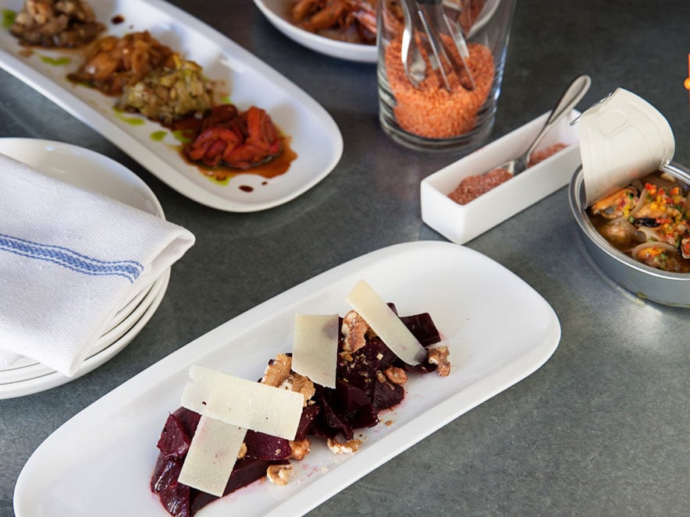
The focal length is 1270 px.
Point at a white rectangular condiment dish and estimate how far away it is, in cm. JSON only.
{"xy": [504, 192], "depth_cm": 79.4}
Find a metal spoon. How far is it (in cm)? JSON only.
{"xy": [551, 121], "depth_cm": 82.9}
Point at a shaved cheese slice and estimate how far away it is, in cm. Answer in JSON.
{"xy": [243, 402], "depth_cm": 66.0}
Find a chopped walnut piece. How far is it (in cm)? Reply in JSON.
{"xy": [287, 377], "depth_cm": 68.7}
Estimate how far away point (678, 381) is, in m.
0.724
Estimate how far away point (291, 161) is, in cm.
86.5
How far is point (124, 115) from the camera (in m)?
0.912
